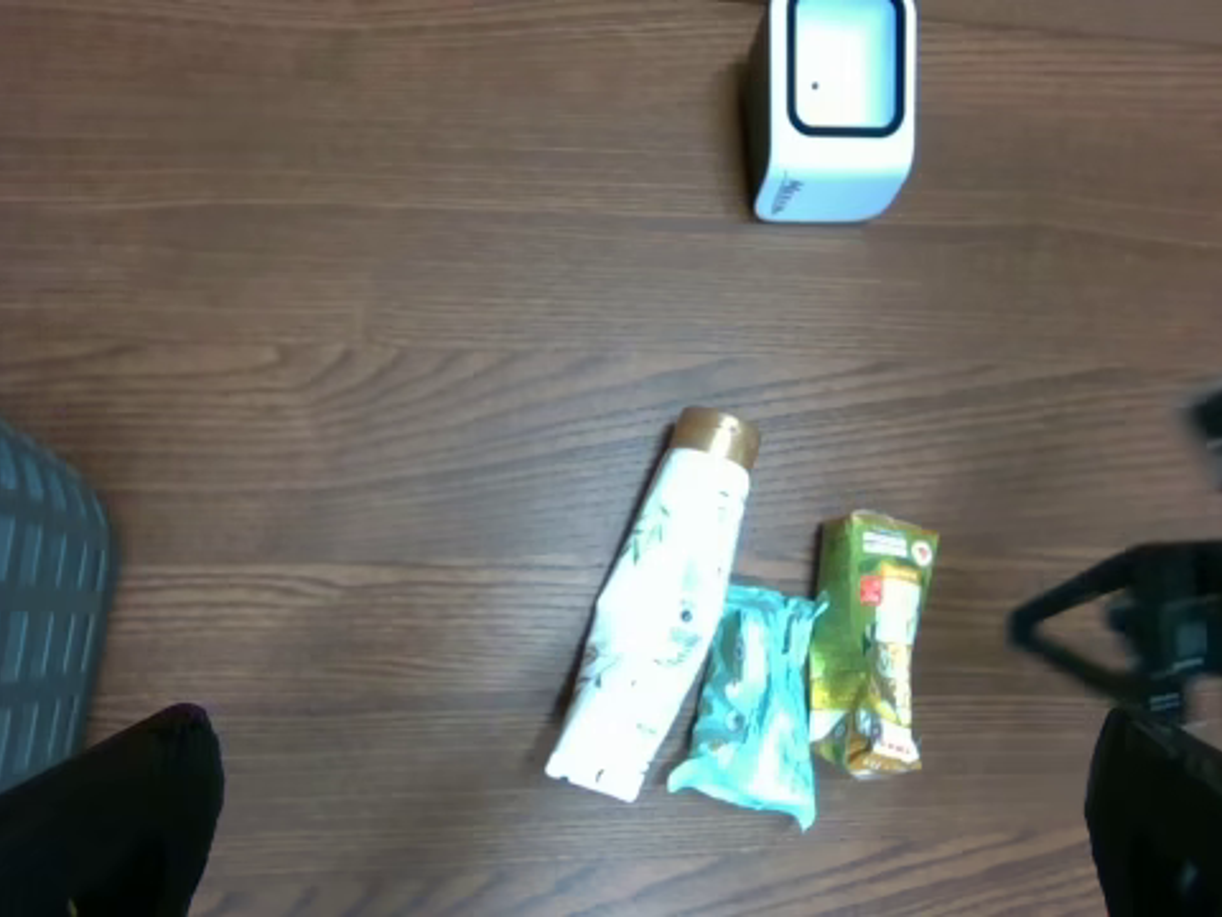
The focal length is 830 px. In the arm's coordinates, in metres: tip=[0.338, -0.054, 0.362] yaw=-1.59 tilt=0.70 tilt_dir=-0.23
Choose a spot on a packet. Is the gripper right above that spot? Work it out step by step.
Packet: at (747, 765)
Spot straight below the gripper: (518, 670)
Gap right in the image ≈ 0.117 m
Gap up in the image ≈ -0.046 m
Image right, in the arm's axes = (cos(yaw), sin(yaw)) = (cos(-1.59), sin(-1.59)) = (-0.019, -1.000)
Image up, in the arm's axes = (-sin(yaw), cos(yaw)) = (1.000, -0.019)
Move = gap right * image right + gap up * image up = 0.117 * (-0.019, -1.000) + (-0.046) * (1.000, -0.019) = (-0.048, -0.116) m
Target = tip + move = (0.338, -0.054) + (-0.048, -0.116) = (0.290, -0.170) m
Distance to move = sqrt((-0.048)^2 + (-0.116)^2) = 0.126 m
Lined up (within 0.02 m)? 0.126 >= 0.02, so no
